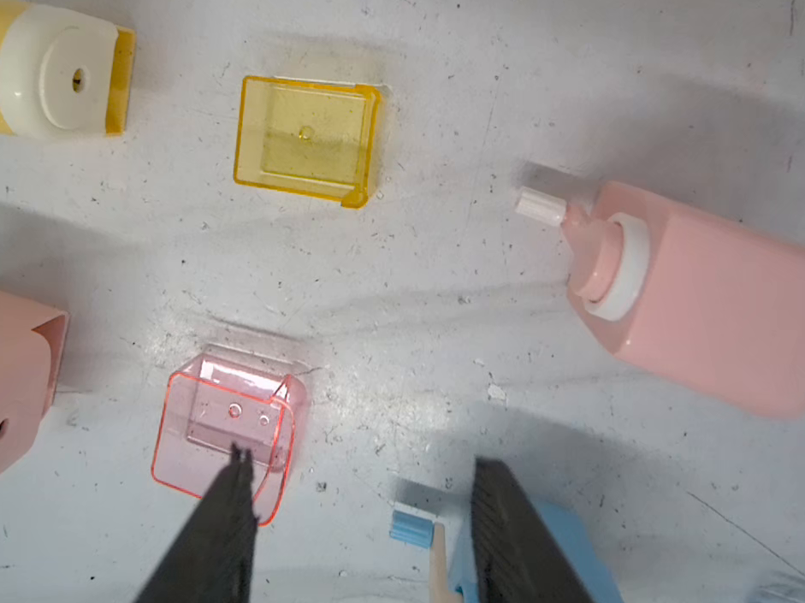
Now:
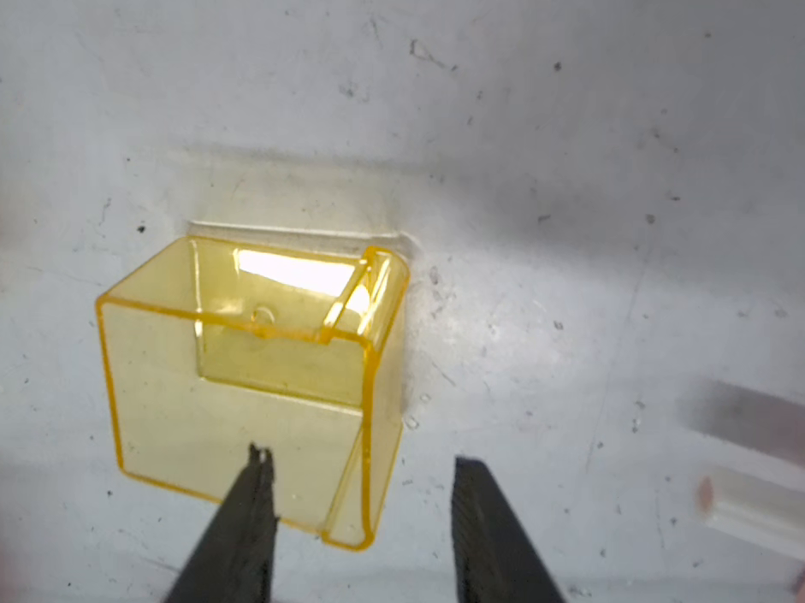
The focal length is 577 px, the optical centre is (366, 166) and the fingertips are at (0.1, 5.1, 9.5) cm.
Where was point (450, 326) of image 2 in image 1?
[404, 134]
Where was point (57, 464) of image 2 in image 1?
[151, 241]
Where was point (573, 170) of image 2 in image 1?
[464, 54]
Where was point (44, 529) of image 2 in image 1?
[126, 296]
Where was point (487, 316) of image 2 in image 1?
[422, 129]
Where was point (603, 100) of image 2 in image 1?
[477, 22]
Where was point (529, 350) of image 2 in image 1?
[441, 147]
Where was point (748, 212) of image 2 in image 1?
[536, 75]
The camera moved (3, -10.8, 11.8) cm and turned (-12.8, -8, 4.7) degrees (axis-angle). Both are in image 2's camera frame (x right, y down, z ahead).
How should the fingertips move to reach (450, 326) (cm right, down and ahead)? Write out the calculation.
In image 1: (404, 134)
Lens distortion: small
Without the rotation = (404, 134) rotated by (12.8, 8, -4.7) degrees = (481, -8)
Shift in y = -8 - 326 = -334 px
Pixels from centre = -8 - 166 = -174 px
Depth = (focal length × move down - pixels from centre × move ahead) / shift = (577 × (-10.8) - (-174) × 11.8) / (-334) = (-6231.6 - (-2053.2)) / (-334) = -4178.4 / (-334) = 12.5 cm
Right of the camera ≈ 1.8 cm
Down from the camera ≈ 3.2 cm
Offset = (right, down, depth) - fingertips = (1.8, 3.2, 12.5) - (0.1, 5.1, 9.5) = (1.7, -1.9, 3.0) cm
Between the fingers? no
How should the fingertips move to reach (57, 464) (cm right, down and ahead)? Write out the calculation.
In image 1: (151, 241)
Lens distortion: small
Without the rotation = (151, 241) rotated by (12.8, 8, -4.7) degrees = (241, 124)
Shift in y = 124 - 464 = -340 px
Pixels from centre = 124 - 166 = -42 px
Depth = (focal length × move down - pixels from centre × move ahead) / shift = (577 × (-10.8) - (-42) × 11.8) / (-340) = (-6231.6 - (-495.6)) / (-340) = -5736 / (-340) = 16.9 cm
Right of the camera ≈ -9.0 cm
Down from the camera ≈ 8.1 cm
Offset = (right, down, depth) - fingertips = (-9.0, 8.1, 16.9) - (0.1, 5.1, 9.5) = (-9.1, 3.0, 7.4) cm
Between the fingers? no
